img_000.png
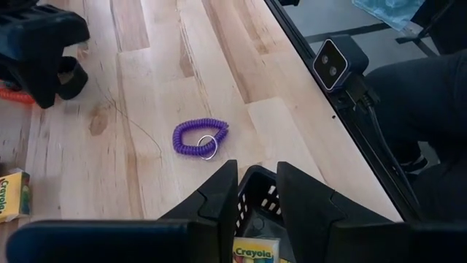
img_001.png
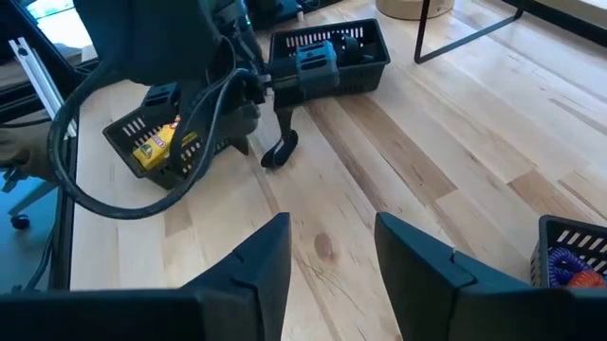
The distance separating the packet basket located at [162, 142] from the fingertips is 31.4cm.
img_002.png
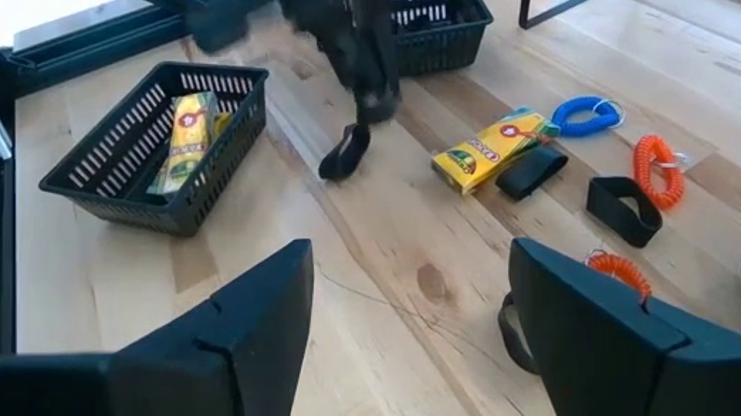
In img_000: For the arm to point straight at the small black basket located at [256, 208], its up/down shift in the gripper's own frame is 7.2cm down.
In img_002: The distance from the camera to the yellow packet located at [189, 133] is 36.1cm.
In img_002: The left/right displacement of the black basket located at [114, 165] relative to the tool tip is 22.3cm left.
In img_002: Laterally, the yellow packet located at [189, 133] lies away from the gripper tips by 15.9cm left.
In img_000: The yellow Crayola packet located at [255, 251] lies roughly 8.0cm from the fingertips.
